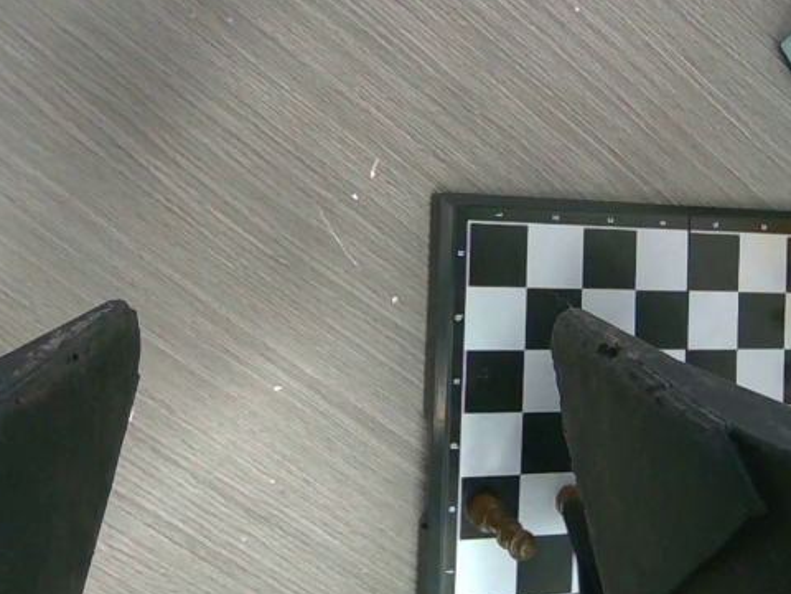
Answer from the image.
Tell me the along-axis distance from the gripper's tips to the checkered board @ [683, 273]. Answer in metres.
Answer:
The checkered board @ [683, 273]: 0.148 m.
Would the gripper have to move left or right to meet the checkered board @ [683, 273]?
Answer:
Easy: right.
